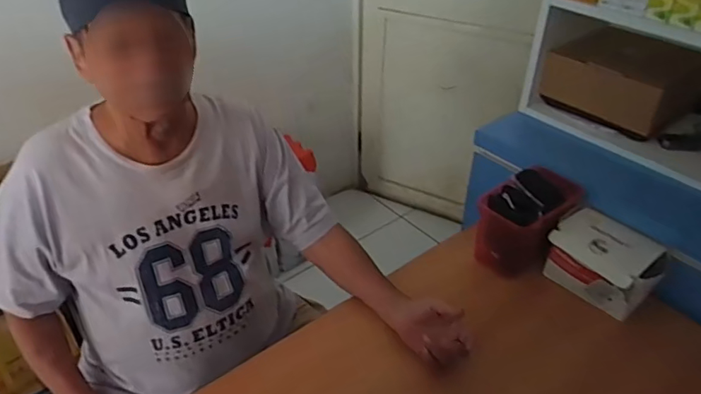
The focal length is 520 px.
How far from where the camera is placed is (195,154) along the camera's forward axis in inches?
33.74

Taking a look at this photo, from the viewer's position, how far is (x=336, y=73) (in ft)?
7.03

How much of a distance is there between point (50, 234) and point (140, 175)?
6.24 inches

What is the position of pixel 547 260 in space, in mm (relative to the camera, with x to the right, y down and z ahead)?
(374, 121, 985)

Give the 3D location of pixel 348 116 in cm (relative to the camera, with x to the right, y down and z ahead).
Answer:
(-1.1, -34.4, 220.6)

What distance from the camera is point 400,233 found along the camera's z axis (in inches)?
90.91

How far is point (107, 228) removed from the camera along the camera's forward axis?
2.629ft

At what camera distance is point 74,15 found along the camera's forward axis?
0.70m

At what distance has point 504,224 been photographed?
0.93 meters

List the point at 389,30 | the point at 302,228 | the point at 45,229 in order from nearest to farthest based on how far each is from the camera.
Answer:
1. the point at 45,229
2. the point at 302,228
3. the point at 389,30

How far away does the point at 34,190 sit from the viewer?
766mm

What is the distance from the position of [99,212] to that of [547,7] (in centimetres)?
94.7

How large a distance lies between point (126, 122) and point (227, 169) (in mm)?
177

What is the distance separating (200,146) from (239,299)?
0.28m

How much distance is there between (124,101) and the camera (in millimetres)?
711

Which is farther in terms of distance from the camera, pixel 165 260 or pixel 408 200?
pixel 408 200

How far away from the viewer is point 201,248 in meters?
0.88

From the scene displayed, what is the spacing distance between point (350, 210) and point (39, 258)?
1.69m

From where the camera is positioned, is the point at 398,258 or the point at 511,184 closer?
the point at 511,184

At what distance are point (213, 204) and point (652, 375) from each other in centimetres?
84.1

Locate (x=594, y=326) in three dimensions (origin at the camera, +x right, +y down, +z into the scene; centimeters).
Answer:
(45.9, 24.4, 97.6)

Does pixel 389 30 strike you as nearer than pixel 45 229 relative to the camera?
No

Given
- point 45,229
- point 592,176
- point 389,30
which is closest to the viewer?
point 45,229
